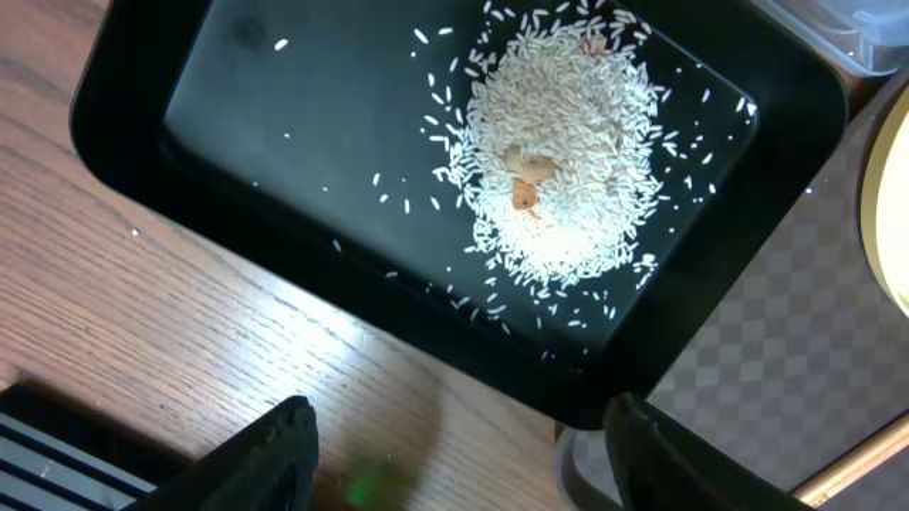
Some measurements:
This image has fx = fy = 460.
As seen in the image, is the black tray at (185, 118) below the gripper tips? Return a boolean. False
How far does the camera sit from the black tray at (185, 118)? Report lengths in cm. 21.3
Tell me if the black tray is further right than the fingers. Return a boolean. False
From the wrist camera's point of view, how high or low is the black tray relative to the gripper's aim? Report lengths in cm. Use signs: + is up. 3.6
